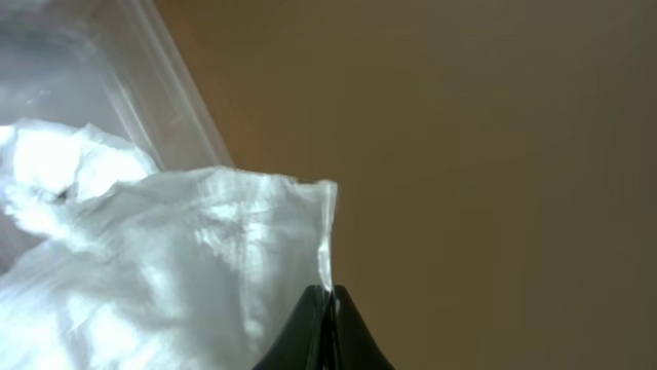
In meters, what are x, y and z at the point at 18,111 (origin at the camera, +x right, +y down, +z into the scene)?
(-0.292, -0.070, 0.311)

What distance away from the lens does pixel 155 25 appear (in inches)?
14.46

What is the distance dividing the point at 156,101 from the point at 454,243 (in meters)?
0.386

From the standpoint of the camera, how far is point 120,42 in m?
0.396

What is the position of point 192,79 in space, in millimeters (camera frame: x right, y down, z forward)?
(-154, -120, 374)

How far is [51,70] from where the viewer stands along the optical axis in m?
0.346

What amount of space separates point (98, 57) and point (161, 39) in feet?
0.296

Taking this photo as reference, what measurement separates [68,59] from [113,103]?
0.060 m

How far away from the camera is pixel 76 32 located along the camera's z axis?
1.222 ft

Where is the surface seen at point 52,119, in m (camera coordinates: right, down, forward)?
(-0.278, -0.066, 0.331)

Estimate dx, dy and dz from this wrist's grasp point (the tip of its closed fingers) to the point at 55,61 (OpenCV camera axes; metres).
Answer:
(-0.291, -0.167, 0.256)

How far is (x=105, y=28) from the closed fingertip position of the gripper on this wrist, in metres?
0.455

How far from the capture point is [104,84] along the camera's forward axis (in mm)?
386

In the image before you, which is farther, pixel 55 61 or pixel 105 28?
pixel 105 28

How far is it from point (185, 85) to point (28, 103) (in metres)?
0.144

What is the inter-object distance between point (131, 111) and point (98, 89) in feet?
0.131

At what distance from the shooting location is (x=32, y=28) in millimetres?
339

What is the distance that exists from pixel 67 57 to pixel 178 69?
0.390 feet

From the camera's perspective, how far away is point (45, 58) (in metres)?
0.344

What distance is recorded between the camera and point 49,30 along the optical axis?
35.0cm

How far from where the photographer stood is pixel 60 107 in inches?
13.42
